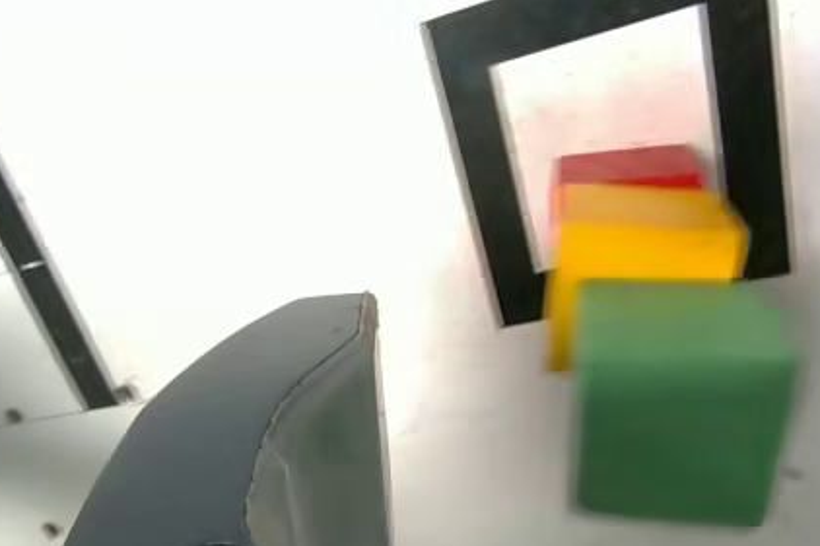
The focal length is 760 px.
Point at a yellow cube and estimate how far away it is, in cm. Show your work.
Position in the image: (622, 234)
Endpoints: (550, 277), (731, 277)
Size in pixels = 731 − 550 = 181 px
Actual size ≈ 4.0 cm
Distance from the camera = focal length × actual size / size in pixels = 760 × 4.0 / 181 = 16.8 cm
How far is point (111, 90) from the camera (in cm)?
26.7
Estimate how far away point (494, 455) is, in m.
0.303
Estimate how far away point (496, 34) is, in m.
0.231
